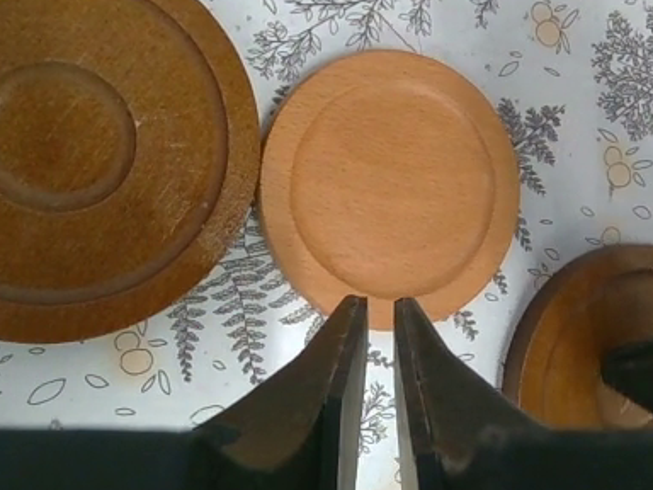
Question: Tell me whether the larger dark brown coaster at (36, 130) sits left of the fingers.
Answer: Yes.

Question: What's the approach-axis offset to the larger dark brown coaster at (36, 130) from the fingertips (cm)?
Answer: Around 5.1 centimeters.

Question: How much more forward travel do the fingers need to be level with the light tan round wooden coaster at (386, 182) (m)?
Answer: Around 0.065 meters.

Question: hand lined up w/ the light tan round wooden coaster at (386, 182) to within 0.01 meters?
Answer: No.

